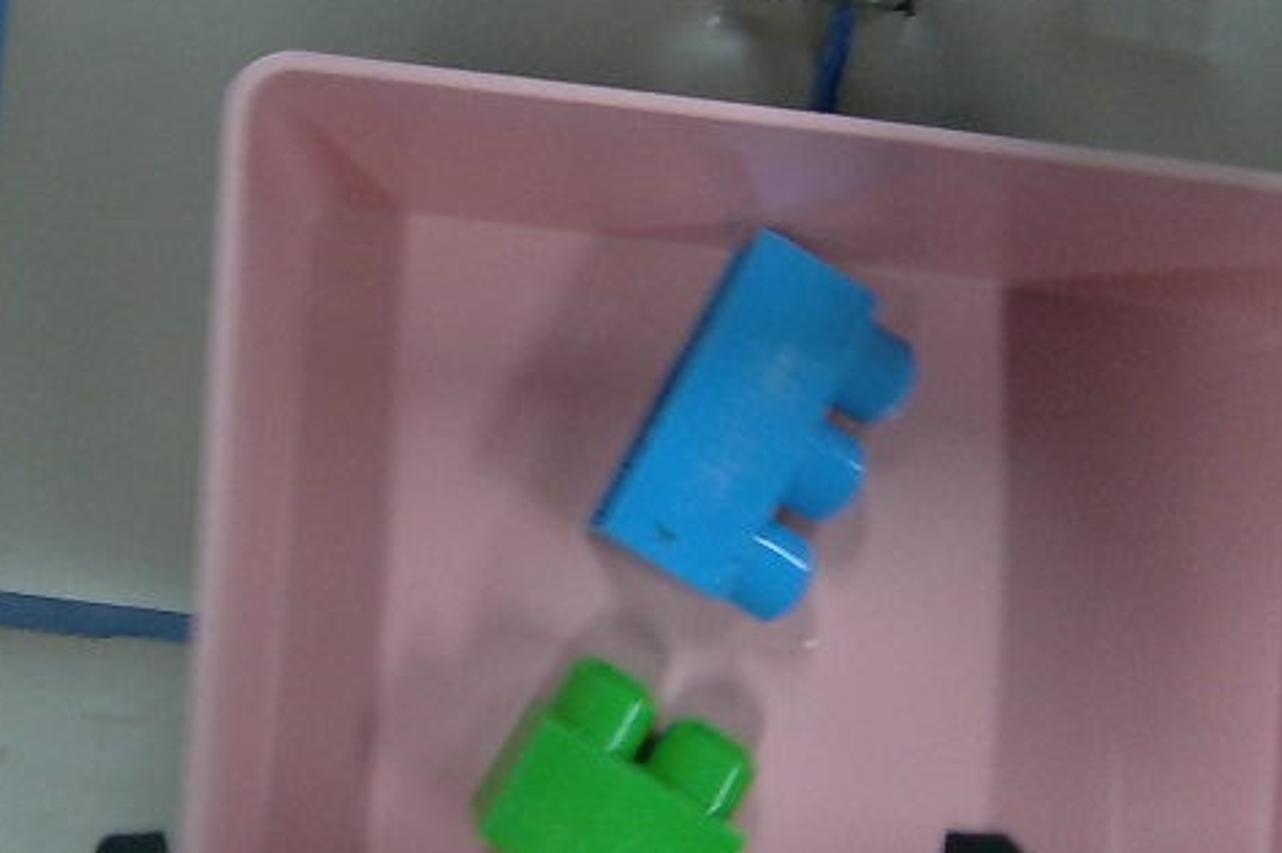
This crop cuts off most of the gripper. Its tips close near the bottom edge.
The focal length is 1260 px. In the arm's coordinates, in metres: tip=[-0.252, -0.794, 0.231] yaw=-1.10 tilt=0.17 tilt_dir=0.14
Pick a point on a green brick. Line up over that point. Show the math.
Green brick: at (601, 808)
Spot straight below the gripper: (467, 626)
Error right in the picture ≈ 0.036 m
Error up in the picture ≈ -0.048 m
Picture right, in the arm's axes = (cos(yaw), sin(yaw)) = (cos(-1.10), sin(-1.10)) = (0.454, -0.891)
Picture up, in the arm's axes = (-sin(yaw), cos(yaw)) = (0.891, 0.454)
Move = error right · picture right + error up · picture up = 0.036 · (0.454, -0.891) + (-0.048) · (0.891, 0.454) = (-0.026, -0.054) m
Target = tip + move = (-0.252, -0.794) + (-0.026, -0.054) = (-0.278, -0.848) m
Length of the move = √((-0.026)² + (-0.054)²) = 0.060 m
Lined up before moving (within 0.02 m)? 0.060 ≥ 0.02, so no
